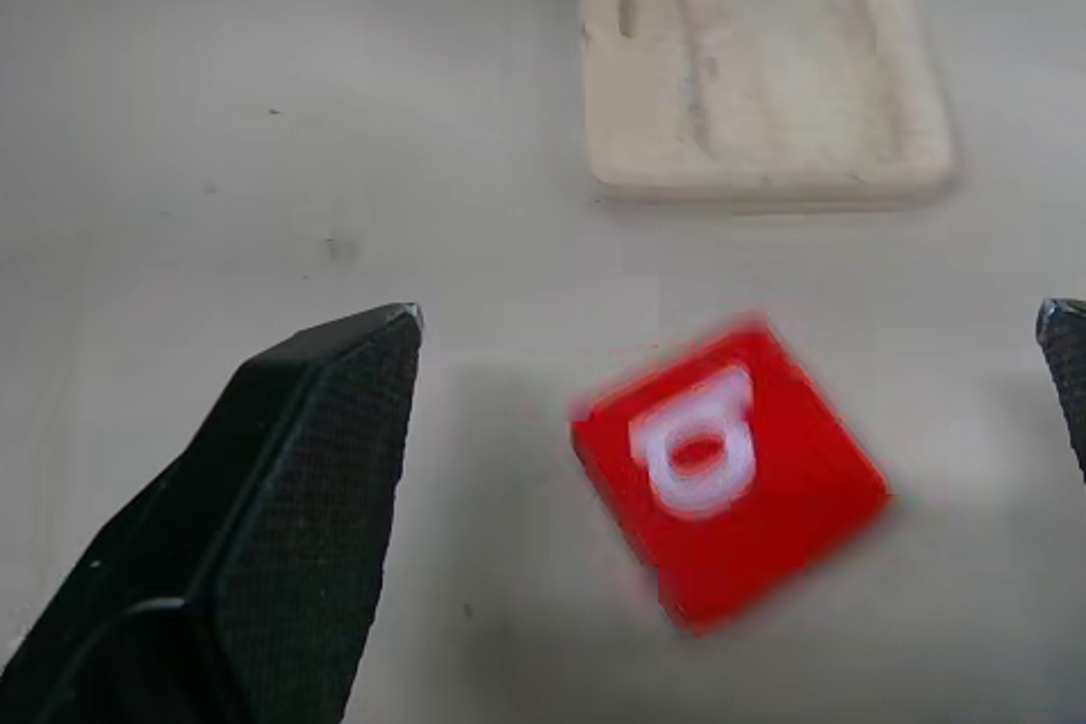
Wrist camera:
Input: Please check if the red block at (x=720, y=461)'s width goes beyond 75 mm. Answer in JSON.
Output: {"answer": false}
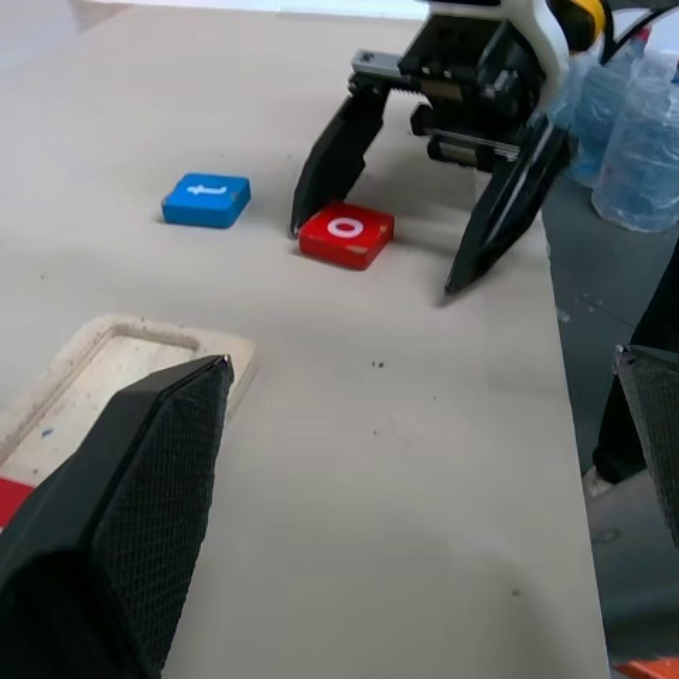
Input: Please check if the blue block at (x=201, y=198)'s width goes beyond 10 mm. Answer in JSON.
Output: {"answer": true}
